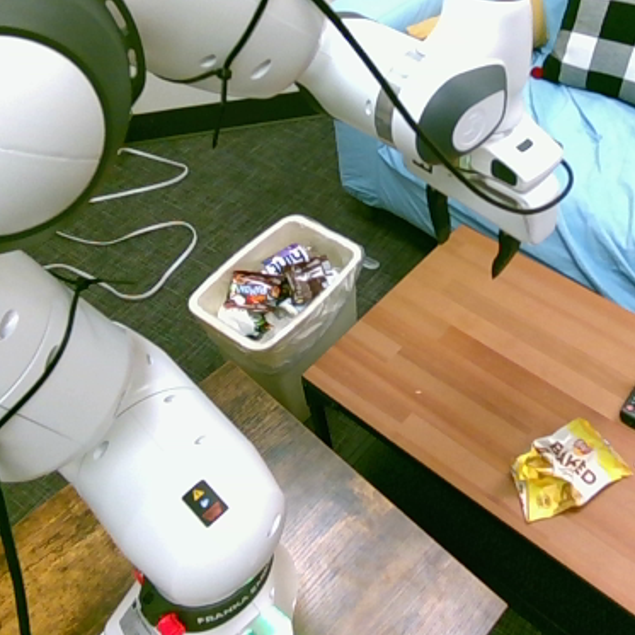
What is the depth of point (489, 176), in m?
0.679
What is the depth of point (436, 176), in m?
0.764
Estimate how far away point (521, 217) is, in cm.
69.4
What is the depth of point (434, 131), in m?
0.548
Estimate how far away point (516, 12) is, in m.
0.567
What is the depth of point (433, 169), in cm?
76.2
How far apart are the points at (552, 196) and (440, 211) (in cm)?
17.2
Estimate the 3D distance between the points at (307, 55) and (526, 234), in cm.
38.4
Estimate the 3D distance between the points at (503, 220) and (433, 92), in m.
0.220
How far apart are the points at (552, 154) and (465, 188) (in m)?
0.113
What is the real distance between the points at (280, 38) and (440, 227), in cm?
49.7
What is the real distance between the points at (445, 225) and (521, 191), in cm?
18.3
